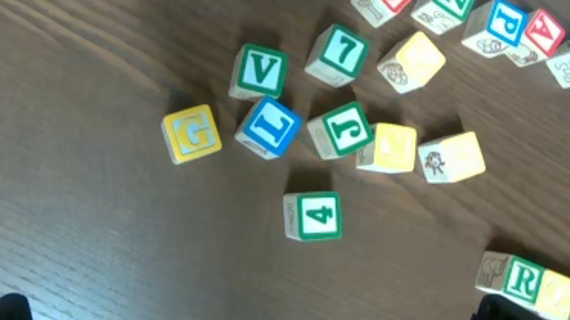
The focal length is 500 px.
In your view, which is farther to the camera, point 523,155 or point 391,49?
point 523,155

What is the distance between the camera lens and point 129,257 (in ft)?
1.05

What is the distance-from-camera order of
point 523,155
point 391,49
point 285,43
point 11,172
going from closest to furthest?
1. point 11,172
2. point 285,43
3. point 391,49
4. point 523,155

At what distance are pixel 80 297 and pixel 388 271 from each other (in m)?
0.21

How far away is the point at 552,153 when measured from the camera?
424 mm

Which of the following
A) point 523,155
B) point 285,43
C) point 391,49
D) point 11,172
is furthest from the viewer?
point 523,155

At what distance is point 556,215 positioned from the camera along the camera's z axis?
0.42 m

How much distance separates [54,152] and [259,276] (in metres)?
0.16

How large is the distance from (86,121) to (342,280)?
20.9cm

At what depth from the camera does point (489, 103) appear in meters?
0.41

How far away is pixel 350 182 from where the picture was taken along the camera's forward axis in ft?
1.21

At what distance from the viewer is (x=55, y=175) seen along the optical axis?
310 millimetres

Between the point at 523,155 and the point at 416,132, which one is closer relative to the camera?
the point at 416,132

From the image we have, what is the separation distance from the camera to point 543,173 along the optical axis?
419mm

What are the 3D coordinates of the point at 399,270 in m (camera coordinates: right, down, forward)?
(0.083, 0.081, 0.376)

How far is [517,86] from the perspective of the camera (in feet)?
1.37

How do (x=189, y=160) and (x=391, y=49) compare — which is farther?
(x=391, y=49)

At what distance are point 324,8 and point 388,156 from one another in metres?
0.12

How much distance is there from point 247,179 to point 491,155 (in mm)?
199

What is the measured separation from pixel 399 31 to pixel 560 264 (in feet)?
0.75

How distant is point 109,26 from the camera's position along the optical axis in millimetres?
326

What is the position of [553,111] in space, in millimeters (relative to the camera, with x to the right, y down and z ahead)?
(222, -41, 427)

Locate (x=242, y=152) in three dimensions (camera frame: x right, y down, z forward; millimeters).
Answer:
(-30, -5, 347)
